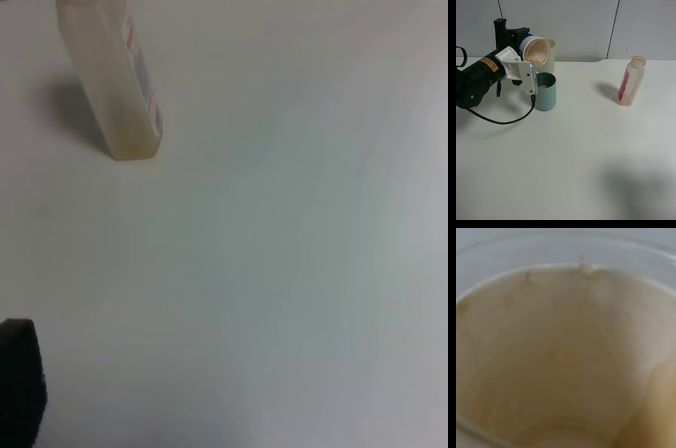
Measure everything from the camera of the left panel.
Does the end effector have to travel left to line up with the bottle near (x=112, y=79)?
yes
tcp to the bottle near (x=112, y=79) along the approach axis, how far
13.7 inches
